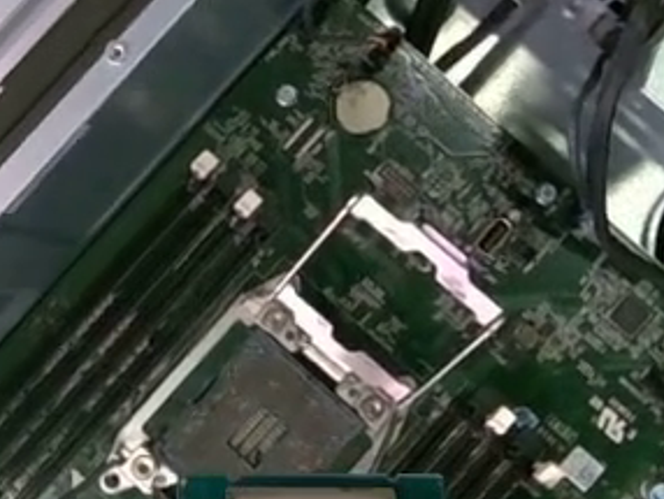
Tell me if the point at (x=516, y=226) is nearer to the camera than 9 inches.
no
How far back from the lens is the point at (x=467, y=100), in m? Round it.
0.34 metres
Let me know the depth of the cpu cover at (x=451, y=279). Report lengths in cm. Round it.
29 centimetres
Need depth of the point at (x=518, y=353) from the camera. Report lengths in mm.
340 millimetres
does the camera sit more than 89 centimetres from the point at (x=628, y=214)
no
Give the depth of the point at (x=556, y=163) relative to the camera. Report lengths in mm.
358 millimetres
